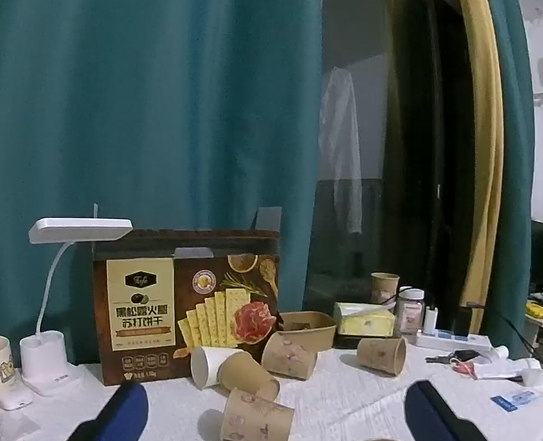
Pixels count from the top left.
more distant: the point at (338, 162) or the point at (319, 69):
The point at (338, 162).
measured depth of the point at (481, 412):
41.8 cm.
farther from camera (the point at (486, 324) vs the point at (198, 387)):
The point at (486, 324).
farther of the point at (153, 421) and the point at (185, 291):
The point at (185, 291).
